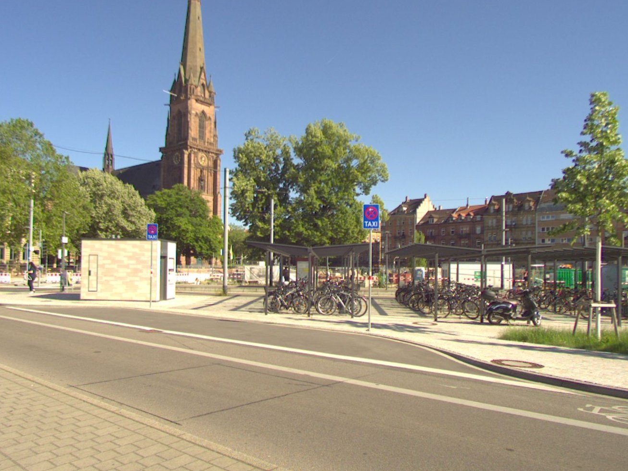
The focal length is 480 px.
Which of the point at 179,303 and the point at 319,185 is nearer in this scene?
the point at 179,303

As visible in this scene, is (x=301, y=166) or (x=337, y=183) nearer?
(x=337, y=183)

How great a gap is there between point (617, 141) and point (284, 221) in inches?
2014

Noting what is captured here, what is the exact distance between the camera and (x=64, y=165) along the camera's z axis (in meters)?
64.6

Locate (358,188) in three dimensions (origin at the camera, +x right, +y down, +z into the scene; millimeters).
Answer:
(5484, -5682, 61593)

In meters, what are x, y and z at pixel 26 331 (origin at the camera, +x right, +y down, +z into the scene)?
(-7.00, 2.27, 11.12)

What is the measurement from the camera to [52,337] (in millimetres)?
10096

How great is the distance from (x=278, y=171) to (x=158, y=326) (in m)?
57.6

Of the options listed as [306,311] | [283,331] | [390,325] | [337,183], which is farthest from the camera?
[337,183]

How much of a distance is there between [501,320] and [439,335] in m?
4.12

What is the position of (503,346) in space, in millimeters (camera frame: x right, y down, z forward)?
(4066, 2325, 10613)

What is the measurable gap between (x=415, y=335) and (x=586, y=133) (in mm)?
6234

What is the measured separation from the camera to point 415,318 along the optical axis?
685 inches

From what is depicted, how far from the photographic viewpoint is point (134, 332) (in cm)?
1186

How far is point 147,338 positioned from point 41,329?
3204 mm

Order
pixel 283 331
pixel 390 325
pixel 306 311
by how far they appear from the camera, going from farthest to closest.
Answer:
pixel 306 311, pixel 390 325, pixel 283 331

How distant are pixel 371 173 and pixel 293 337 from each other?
5591cm

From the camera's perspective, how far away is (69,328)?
12.2m

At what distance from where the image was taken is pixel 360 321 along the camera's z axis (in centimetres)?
1580

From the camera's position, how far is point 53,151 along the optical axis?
62903mm

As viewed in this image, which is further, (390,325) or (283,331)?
(390,325)

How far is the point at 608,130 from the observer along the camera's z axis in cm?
1219

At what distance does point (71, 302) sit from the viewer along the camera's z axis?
71.5 feet
